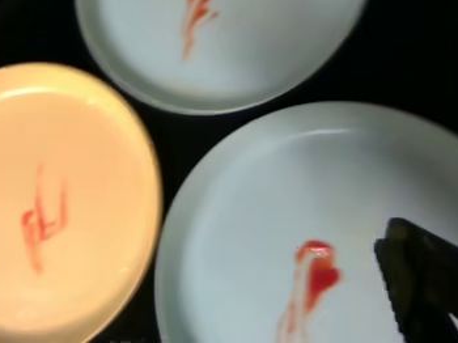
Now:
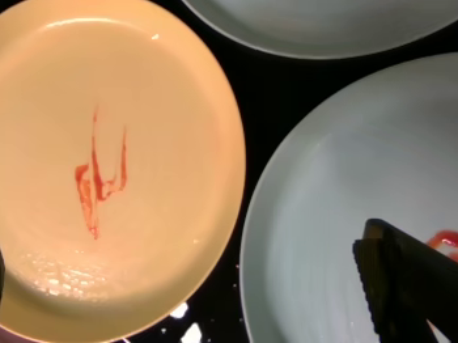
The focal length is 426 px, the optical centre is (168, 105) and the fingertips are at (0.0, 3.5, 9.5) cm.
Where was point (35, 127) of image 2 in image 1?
out of view
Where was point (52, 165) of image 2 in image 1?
[1, 213]
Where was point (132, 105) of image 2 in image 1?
[71, 157]
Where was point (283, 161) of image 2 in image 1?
[188, 196]
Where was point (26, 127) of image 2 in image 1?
out of view
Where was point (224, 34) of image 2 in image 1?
[142, 97]
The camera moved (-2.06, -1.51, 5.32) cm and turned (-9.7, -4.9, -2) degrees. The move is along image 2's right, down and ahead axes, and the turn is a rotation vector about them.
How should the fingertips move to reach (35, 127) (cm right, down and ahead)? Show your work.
In image 1: out of view, so can't triangulate
Estimated depth ~ 24.9 cm
Right of the camera = (x - centre x) * depth / focal length = (35 - 168) * 24.9 / 426 = -7.8 cm
Down from the camera = (y - centre y) * depth / focal length = (127 - 105) * 24.9 / 426 = 1.3 cm
Offset = (right, down, depth) - fingertips = (-7.8, 1.3, 24.9) - (0.0, 3.5, 9.5) = (-7.8, -2.2, 15.4) cm
Would the fingertips close on that exact spot? no
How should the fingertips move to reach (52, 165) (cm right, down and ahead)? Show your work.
In image 1: (1, 213)
Lens distortion: small
With the camera's turn undone = (1, 213) rotated by (9.7, 4.9, 2) degrees = (43, 132)
Disparity in y = 132 - 165 = -33 px
Pixels from centre = 132 - 105 = 27 px
Depth = (focal length * move down - pixels from centre * move ahead) / disparity = (426 * (-1.51) - 27 * 5.32) / (-33) = (-643.26 - 143.64) / (-33) = -786.9 / (-33) = 23.8 cm
Right of the camera = (x - centre x) * depth / focal length = (52 - 168) * 23.8 / 426 = -6.5 cm
Down from the camera = (y - centre y) * depth / focal length = (165 - 105) * 23.8 / 426 = 3.4 cm
Offset = (right, down, depth) - fingertips = (-6.5, 3.4, 23.8) - (0.0, 3.5, 9.5) = (-6.5, -0.1, 14.3) cm
Would the fingertips close on that exact spot? no
